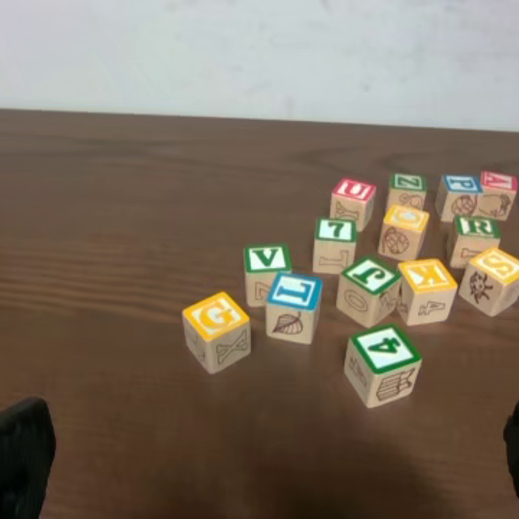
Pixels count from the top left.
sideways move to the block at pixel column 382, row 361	Right by 6 centimetres
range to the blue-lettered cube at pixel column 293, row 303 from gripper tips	19 centimetres
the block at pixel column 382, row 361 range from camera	25 centimetres
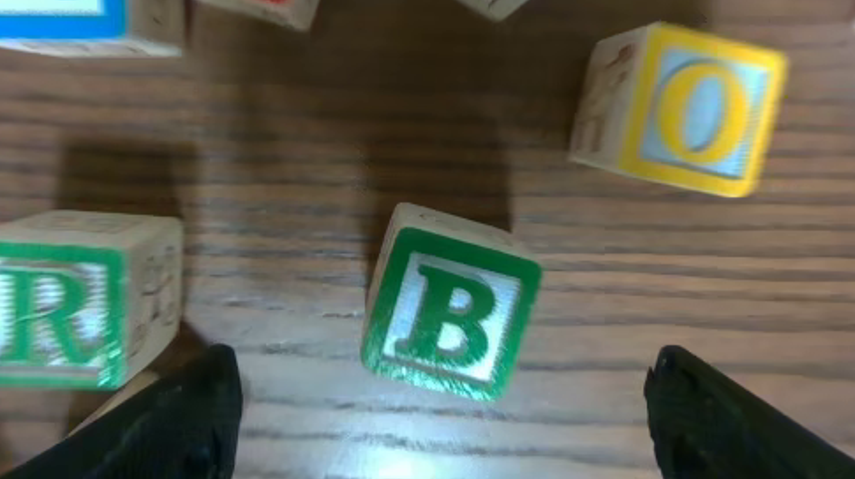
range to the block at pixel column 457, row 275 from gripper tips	2 centimetres
